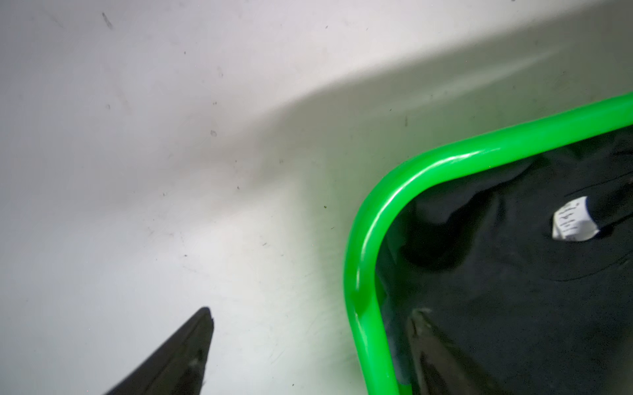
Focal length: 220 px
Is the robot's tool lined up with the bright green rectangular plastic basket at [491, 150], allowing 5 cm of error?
No
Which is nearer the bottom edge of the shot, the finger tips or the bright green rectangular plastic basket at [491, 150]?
The finger tips
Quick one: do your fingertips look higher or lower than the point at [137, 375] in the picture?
Higher
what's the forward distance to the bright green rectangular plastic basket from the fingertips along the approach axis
4.7 cm
